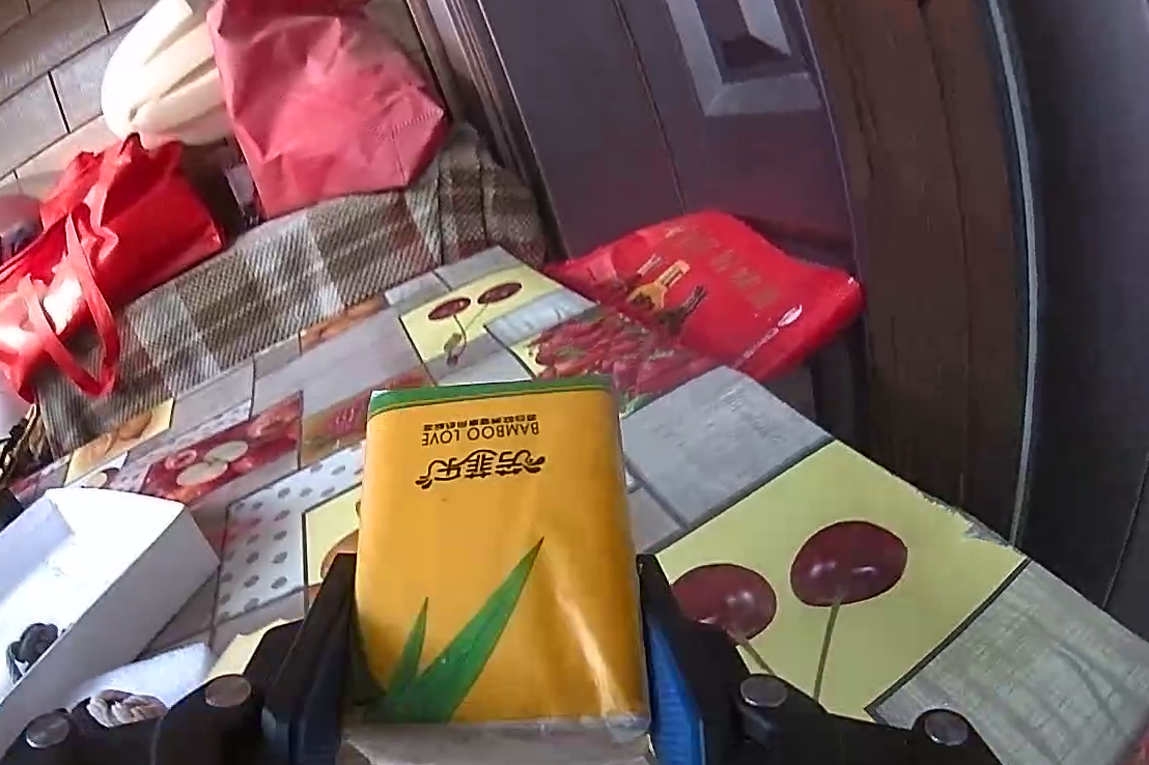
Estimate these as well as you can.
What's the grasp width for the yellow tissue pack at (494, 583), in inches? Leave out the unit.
1.8

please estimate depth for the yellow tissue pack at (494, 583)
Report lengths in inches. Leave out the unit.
3.9

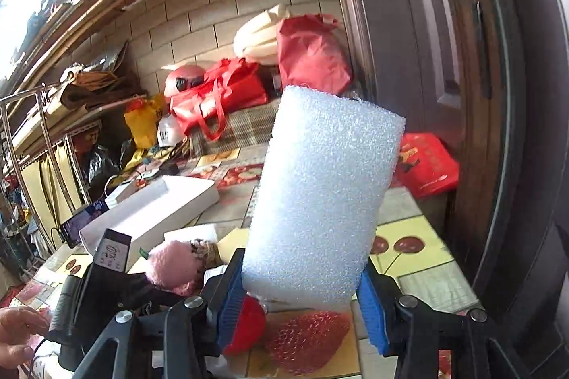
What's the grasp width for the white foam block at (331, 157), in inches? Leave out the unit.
1.8

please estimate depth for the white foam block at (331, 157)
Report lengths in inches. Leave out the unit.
3.4

